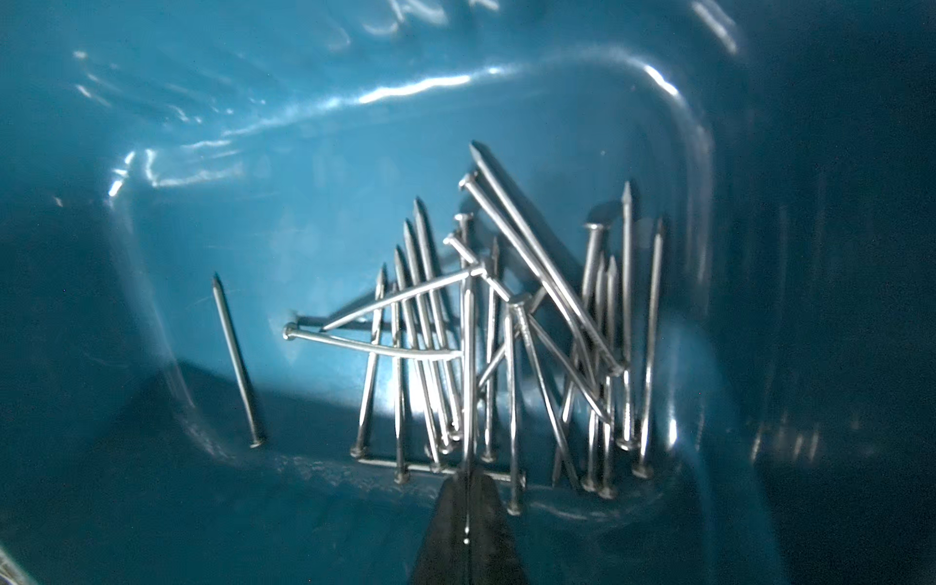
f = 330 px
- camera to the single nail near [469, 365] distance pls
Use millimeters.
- It's about 109mm away.
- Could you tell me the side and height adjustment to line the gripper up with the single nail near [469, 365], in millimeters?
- Needs 1mm right and 21mm up to point at the single nail near [469, 365].
